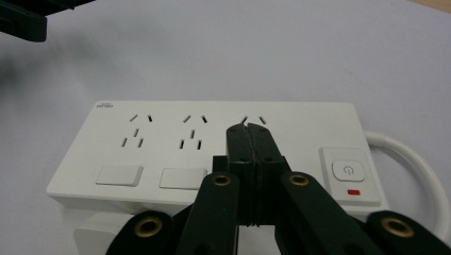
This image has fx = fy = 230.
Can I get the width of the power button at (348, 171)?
My estimate is 0.7 inches.
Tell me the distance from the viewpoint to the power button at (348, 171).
I'd estimate 5.5 inches.
